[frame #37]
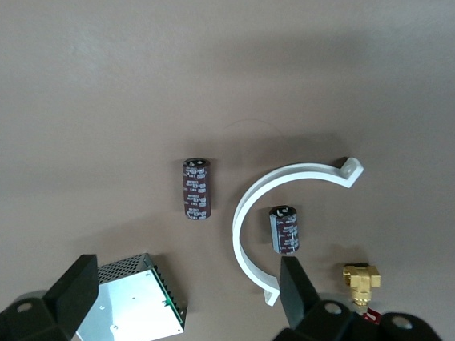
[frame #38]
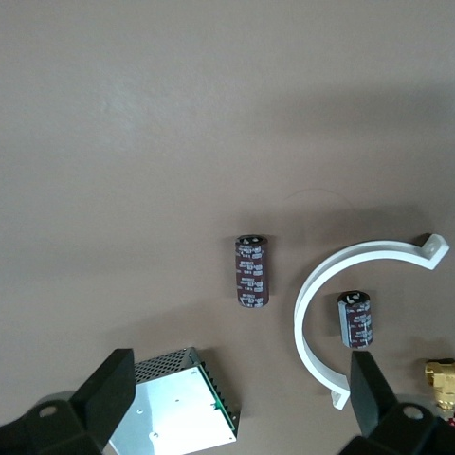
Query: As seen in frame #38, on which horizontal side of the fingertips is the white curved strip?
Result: right
